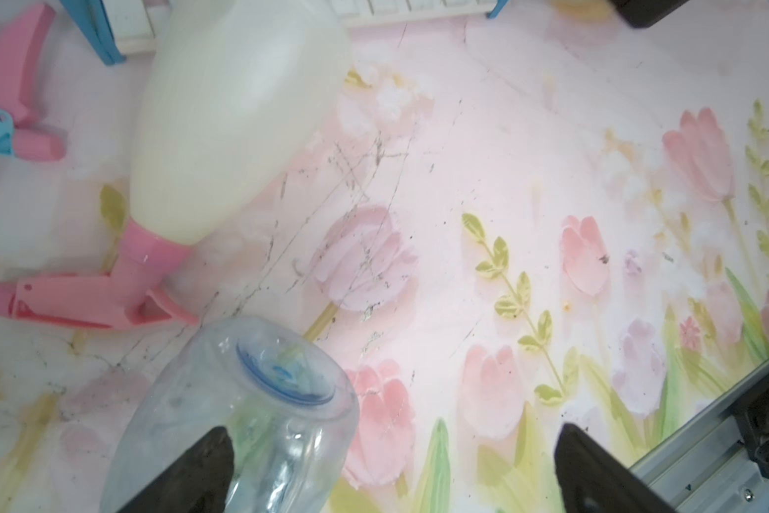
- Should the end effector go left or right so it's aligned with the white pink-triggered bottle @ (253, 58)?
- left
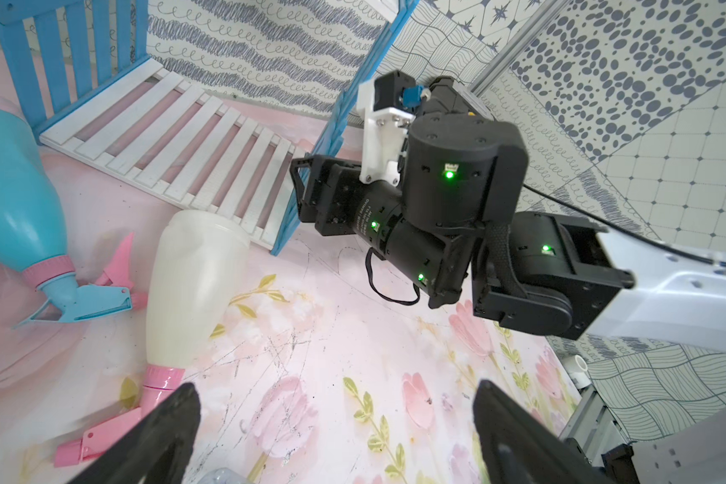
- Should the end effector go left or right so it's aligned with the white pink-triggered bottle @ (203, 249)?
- left
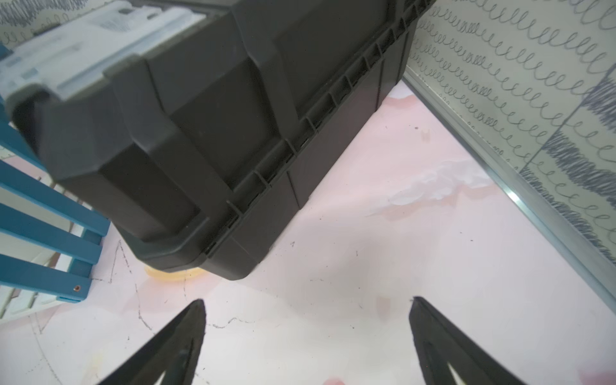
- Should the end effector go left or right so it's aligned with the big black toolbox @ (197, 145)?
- left
